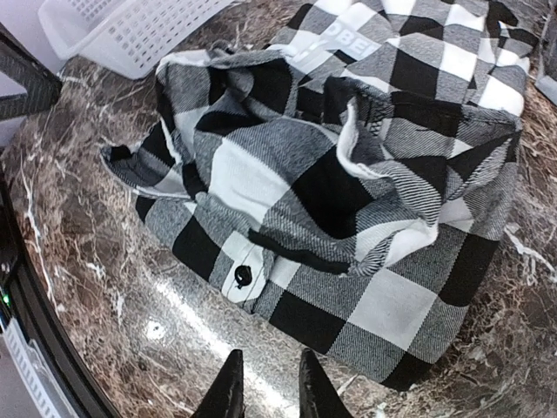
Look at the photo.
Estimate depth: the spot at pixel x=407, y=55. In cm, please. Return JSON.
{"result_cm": 20.5}
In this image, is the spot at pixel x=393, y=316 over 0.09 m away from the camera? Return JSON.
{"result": true}
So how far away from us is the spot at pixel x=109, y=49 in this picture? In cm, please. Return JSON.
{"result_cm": 23.4}
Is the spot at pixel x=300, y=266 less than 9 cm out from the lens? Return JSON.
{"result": false}
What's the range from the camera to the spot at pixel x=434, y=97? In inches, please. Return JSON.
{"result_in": 7.7}
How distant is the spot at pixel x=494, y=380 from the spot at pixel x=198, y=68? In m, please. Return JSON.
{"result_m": 0.301}
